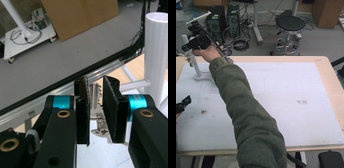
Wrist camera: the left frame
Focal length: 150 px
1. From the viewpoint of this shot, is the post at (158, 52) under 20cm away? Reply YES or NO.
YES.
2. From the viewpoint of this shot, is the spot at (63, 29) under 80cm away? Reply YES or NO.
NO.
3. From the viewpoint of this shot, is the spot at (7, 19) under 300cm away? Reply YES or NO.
YES.
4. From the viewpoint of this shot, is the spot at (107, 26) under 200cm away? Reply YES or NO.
YES.
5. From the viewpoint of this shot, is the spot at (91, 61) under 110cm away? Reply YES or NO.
NO.
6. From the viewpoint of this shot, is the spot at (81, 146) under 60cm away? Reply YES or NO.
YES.
